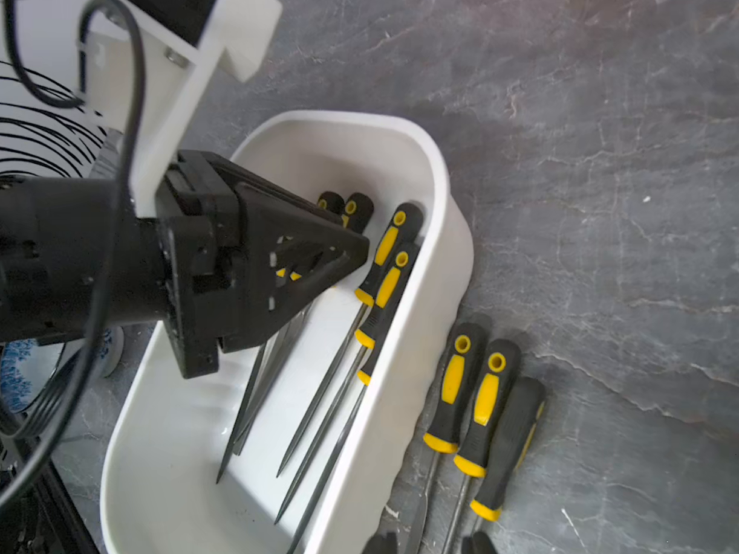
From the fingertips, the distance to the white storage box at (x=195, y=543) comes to 0.192 m.
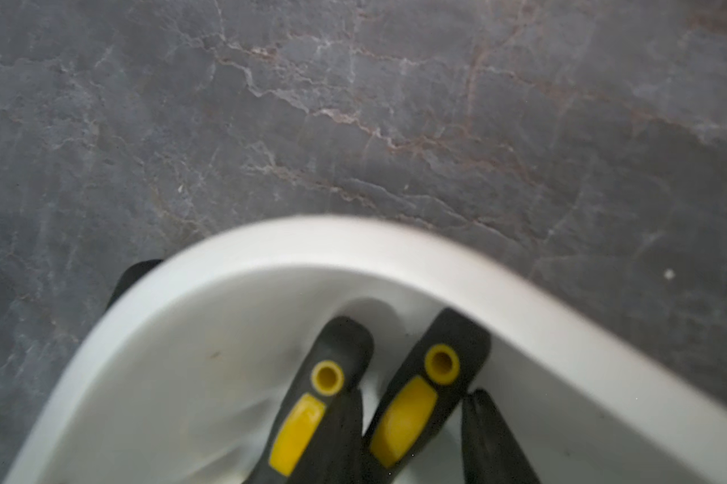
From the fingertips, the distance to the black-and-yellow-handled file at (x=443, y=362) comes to 0.015 m.
